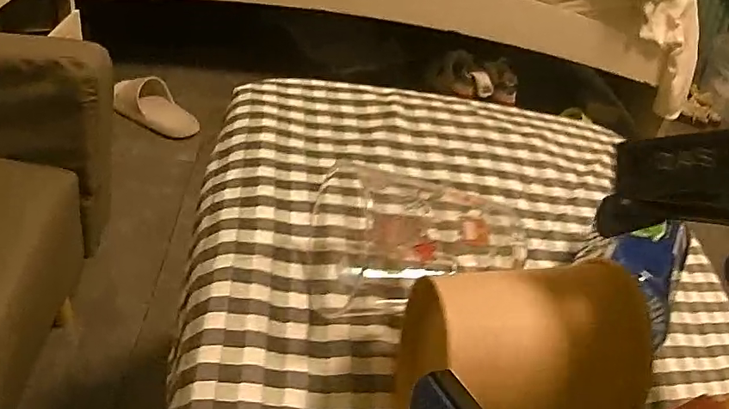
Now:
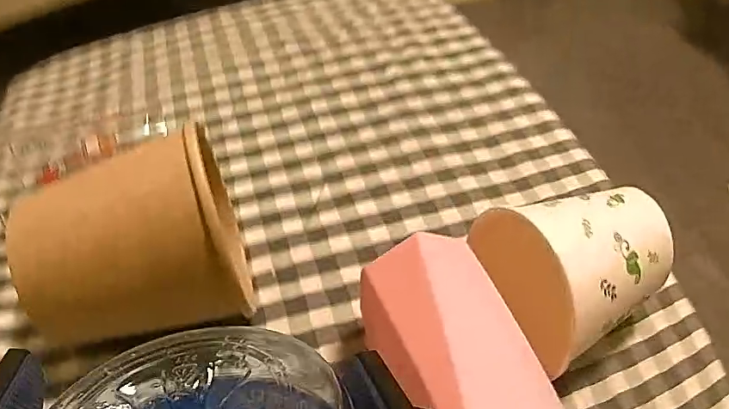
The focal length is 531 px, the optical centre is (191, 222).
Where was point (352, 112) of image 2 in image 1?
hidden
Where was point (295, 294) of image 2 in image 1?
out of view
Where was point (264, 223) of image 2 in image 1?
hidden
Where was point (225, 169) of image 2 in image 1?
hidden
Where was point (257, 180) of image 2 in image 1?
hidden
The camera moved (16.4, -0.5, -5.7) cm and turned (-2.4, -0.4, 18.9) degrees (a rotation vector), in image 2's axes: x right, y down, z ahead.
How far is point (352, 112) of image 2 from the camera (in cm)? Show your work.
Same point in image 1: hidden, so can't triangulate
Depth by eye: about 31.7 cm
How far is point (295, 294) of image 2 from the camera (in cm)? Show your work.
Same point in image 1: out of view, so can't triangulate
Depth by eye: about 24.3 cm
